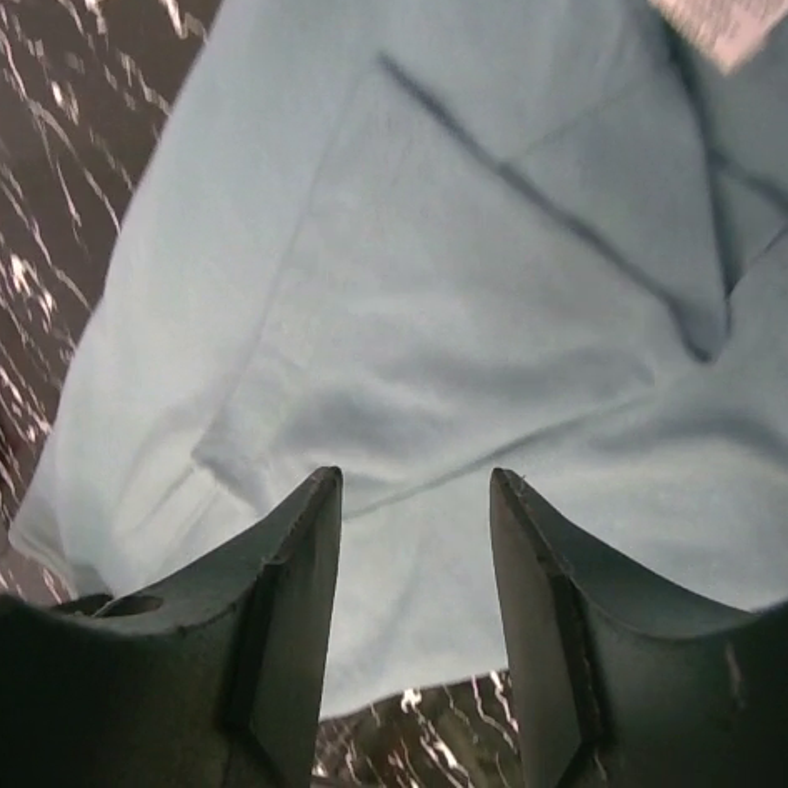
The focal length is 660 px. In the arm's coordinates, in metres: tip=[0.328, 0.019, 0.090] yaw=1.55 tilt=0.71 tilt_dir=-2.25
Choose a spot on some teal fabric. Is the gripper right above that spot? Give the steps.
Teal fabric: at (450, 234)
Going straight down, the gripper lands at: (544, 373)
Offset right in the image ≈ -0.032 m
Offset up in the image ≈ 0.039 m
Image right, in the arm's axes = (cos(yaw), sin(yaw)) = (cos(1.55), sin(1.55)) = (0.021, 1.000)
Image up, in the arm's axes = (-sin(yaw), cos(yaw)) = (-1.000, 0.021)
Move = offset right · image right + offset up · image up = -0.032 · (0.021, 1.000) + 0.039 · (-1.000, 0.021) = (-0.040, -0.031) m
New position = tip + move = (0.328, 0.019) + (-0.040, -0.031) = (0.288, -0.012) m
Length of the move = √((-0.040)² + (-0.031)²) = 0.051 m
Lined up (within 0.02 m)? 0.051 ≥ 0.02, so no
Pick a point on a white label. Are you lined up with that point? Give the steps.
White label: at (727, 22)
Going straight down, the gripper lands at: (544, 373)
Offset right in the image ≈ 0.038 m
Offset up in the image ≈ 0.093 m
Image right, in the arm's axes = (cos(yaw), sin(yaw)) = (cos(1.55), sin(1.55)) = (0.021, 1.000)
Image up, in the arm's axes = (-sin(yaw), cos(yaw)) = (-1.000, 0.021)
Move = offset right · image right + offset up · image up = 0.038 · (0.021, 1.000) + 0.093 · (-1.000, 0.021) = (-0.092, 0.040) m
New position = tip + move = (0.328, 0.019) + (-0.092, 0.040) = (0.236, 0.059) m
Length of the move = √((-0.092)² + 0.040²) = 0.100 m
Lined up (within 0.02 m)? 0.100 ≥ 0.02, so no
